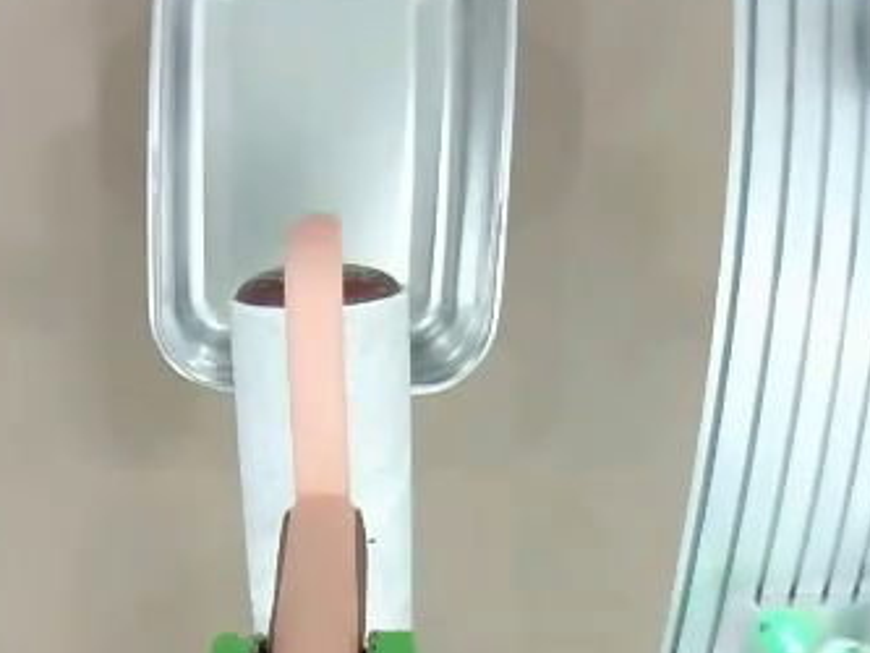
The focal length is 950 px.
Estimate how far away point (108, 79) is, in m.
0.361
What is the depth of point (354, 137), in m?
0.335
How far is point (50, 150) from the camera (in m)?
0.368
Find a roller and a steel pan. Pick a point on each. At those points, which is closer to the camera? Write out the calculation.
Roller: pixel (314, 434), depth ~ 18.8 cm
Steel pan: pixel (325, 84), depth ~ 33.1 cm
Compare the depths: 18.8 < 33.1
Answer: roller
